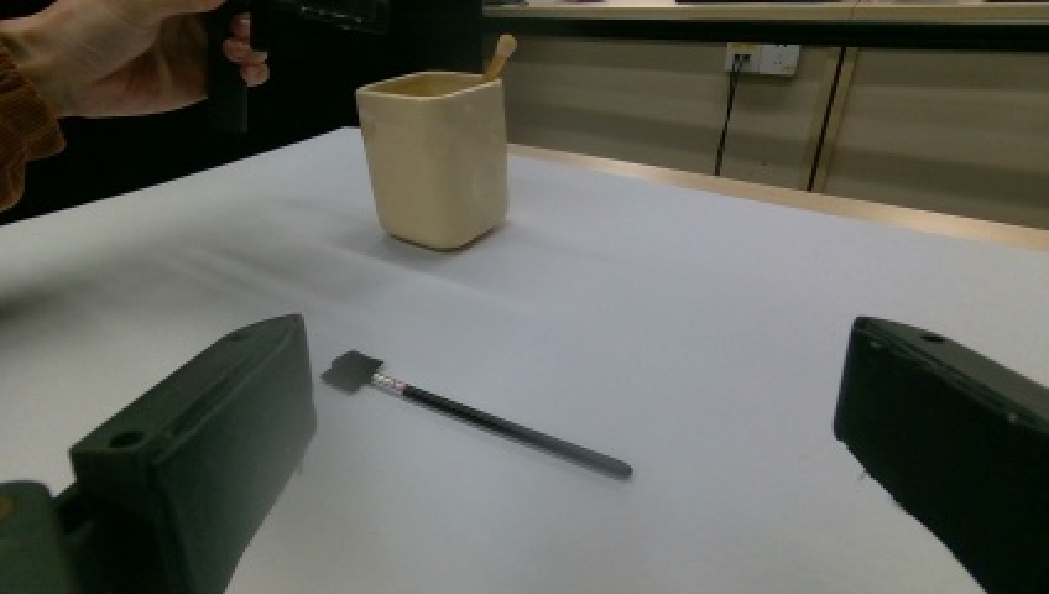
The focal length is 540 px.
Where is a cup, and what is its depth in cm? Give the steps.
Location: (436, 157)
Edges: (369, 160), (505, 160)
Apparent size = 505 − 369 = 136 px
Physical size ≈ 9.6 cm
Distance from the camera = focal length × physical size / apparent size = 540 × 9.6 / 136 = 38.1 cm
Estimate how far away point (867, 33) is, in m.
0.91
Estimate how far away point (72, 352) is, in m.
0.31
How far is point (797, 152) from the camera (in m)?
1.38
